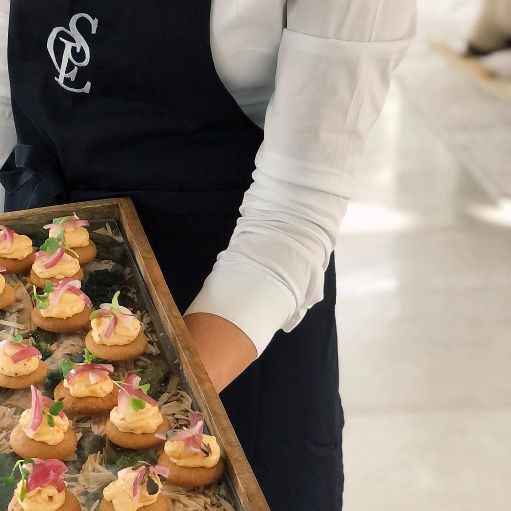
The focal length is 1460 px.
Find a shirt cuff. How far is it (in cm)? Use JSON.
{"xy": [246, 302], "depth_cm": 133.5}
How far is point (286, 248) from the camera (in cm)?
135.1
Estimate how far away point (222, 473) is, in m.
1.202
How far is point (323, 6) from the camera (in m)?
1.272
